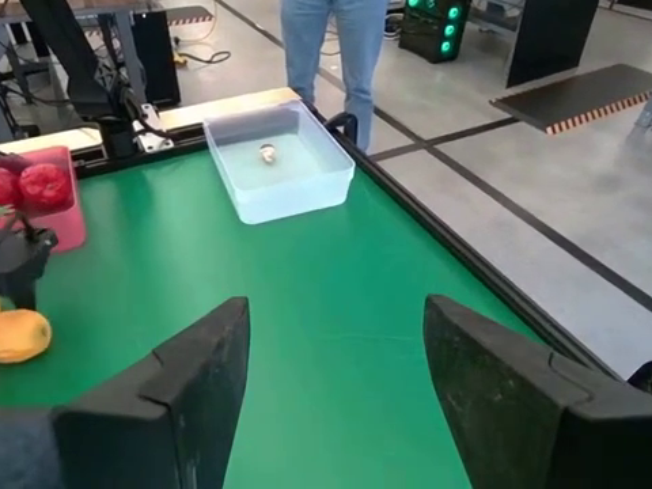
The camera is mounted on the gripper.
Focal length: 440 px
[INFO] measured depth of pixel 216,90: 3.19 m
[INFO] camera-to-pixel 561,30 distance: 3.38 m
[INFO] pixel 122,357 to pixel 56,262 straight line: 0.20 m
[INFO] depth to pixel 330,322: 0.54 m
